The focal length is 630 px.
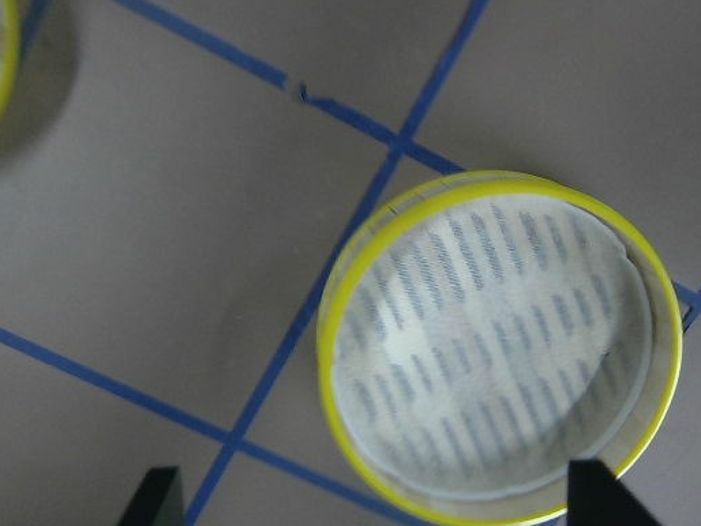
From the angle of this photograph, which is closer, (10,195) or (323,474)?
(10,195)

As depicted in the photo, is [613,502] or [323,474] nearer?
[613,502]

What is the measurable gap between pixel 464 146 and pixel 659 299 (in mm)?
153

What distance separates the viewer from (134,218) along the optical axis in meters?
0.405

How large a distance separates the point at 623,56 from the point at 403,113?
14.3 cm

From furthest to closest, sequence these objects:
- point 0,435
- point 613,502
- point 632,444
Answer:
point 0,435
point 632,444
point 613,502

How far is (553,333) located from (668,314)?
0.070m

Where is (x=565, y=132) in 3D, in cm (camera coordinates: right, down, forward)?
(13.9, -8.4, 41.0)

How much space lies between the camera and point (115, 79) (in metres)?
0.384

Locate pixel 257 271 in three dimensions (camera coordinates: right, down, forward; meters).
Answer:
(-0.063, 0.006, 0.420)

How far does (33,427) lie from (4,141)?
0.650 feet

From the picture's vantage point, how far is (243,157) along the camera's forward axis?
40.0 centimetres

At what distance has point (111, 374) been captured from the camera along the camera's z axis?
43.0cm

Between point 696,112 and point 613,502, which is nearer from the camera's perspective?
point 613,502

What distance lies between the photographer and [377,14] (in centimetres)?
38.4

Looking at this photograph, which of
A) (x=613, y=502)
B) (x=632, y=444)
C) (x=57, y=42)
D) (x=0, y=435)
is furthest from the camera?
(x=0, y=435)

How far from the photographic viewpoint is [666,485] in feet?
1.567

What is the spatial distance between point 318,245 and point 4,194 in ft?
0.673

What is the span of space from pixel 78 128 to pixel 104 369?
0.163 metres

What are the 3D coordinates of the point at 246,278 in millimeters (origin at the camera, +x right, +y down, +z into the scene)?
(-70, 10, 420)

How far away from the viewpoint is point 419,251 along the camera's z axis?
1.315ft

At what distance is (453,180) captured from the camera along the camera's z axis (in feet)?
1.282

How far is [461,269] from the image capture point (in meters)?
0.409
